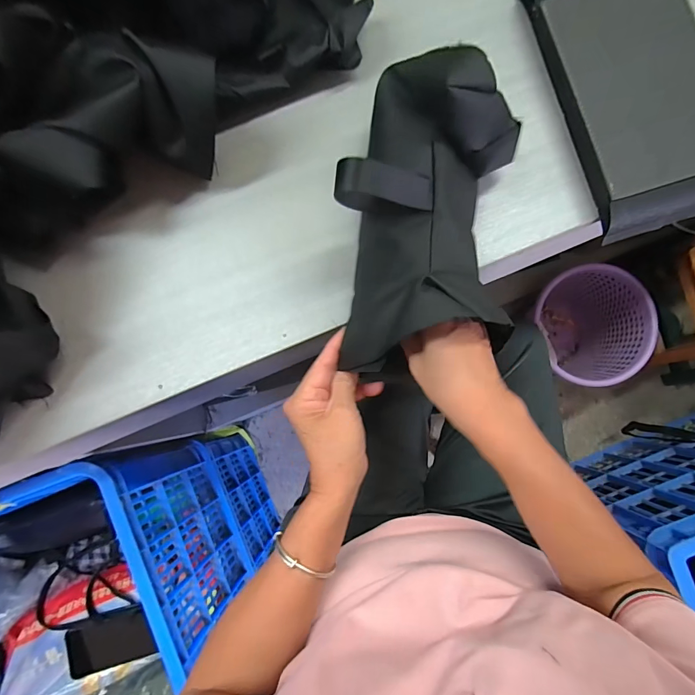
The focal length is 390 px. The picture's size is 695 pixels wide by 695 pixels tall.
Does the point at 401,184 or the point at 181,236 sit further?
the point at 181,236

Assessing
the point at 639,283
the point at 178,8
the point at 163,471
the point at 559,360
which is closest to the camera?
the point at 178,8

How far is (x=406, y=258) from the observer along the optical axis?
0.32 m

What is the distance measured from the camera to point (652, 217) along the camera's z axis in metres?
0.38

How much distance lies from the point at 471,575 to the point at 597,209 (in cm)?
39.3

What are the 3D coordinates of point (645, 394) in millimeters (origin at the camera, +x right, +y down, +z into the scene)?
(882, 141, 1040)

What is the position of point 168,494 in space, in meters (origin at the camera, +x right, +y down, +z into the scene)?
(-0.293, 0.249, 0.668)

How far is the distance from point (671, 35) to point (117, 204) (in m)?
0.59

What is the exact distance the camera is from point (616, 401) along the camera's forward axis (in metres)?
1.04

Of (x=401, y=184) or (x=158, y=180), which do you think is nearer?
(x=401, y=184)

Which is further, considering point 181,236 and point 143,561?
point 143,561

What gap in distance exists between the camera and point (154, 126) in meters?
0.35

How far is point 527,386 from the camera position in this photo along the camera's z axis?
18.92 inches

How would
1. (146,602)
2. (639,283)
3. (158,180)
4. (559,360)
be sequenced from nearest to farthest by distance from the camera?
(158,180) → (146,602) → (639,283) → (559,360)

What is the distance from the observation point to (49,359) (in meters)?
0.39

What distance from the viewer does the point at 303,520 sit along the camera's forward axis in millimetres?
331

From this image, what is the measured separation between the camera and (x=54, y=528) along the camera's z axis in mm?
695

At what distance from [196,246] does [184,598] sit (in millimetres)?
524

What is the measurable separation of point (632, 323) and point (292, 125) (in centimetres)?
86.6

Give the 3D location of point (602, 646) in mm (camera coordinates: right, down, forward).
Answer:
(163, 191, 218)

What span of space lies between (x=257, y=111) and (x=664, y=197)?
426 mm

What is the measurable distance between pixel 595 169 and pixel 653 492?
24.30 inches

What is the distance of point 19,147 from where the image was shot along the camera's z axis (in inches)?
12.84
